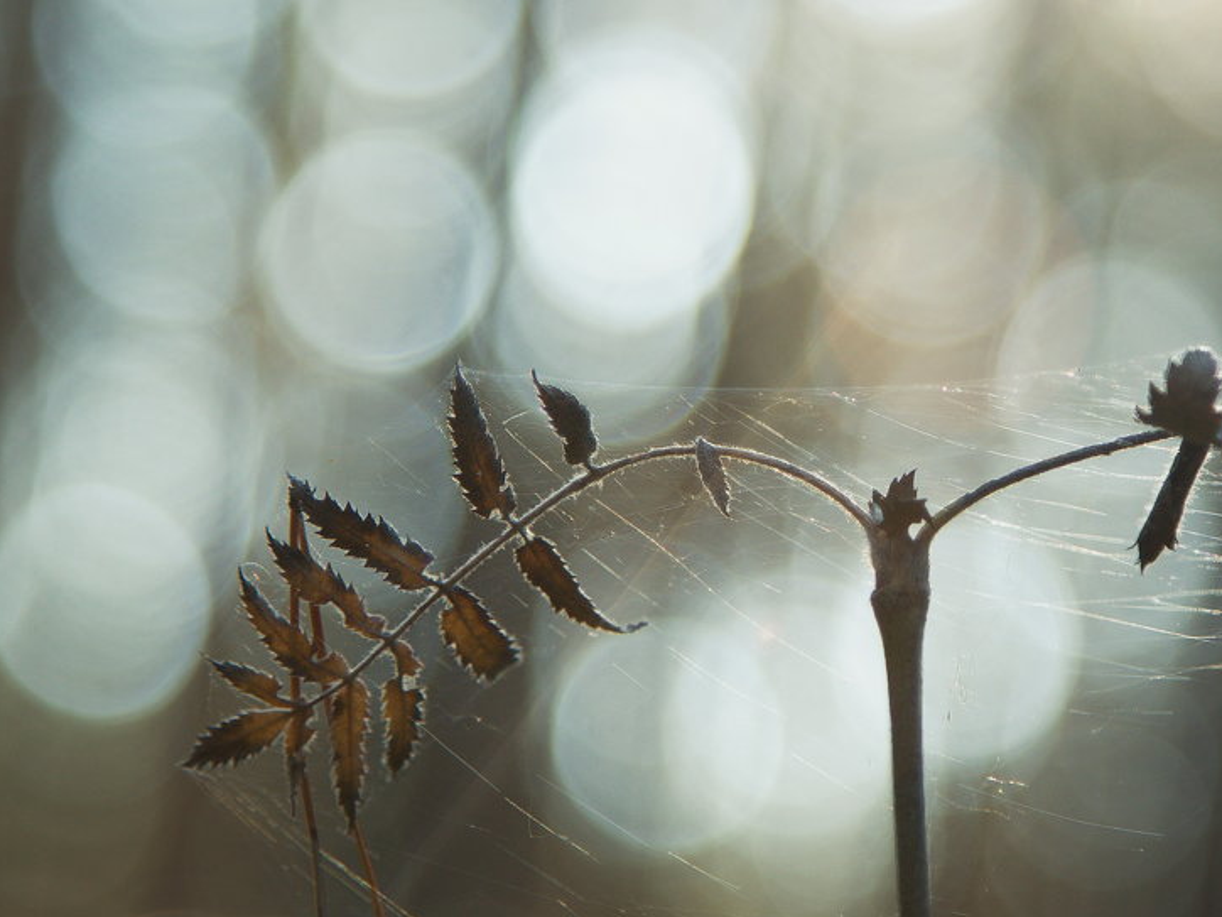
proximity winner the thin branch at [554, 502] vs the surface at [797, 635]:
thin branch at [554, 502]
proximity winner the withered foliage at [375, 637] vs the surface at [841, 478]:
withered foliage at [375, 637]
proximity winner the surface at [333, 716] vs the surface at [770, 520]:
surface at [333, 716]
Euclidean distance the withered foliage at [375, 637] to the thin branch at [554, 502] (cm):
2.8
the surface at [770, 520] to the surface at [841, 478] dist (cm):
1.6
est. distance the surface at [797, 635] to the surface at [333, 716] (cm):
10.9
